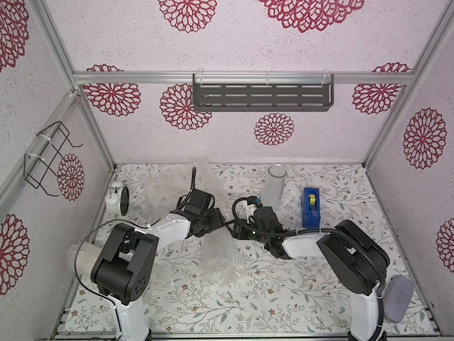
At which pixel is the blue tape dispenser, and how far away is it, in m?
(311, 211), 1.011 m
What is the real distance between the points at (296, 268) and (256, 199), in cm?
27.5
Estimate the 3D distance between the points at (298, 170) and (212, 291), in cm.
65.8
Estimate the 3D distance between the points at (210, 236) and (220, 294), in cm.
19.1
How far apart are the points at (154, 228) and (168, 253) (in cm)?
40.1
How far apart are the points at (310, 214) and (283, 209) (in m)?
0.12
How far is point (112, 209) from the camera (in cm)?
98.5
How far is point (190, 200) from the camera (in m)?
0.79
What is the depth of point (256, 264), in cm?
93.5
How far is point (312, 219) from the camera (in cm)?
98.7
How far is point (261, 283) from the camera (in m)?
0.89
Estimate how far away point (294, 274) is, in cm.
91.7
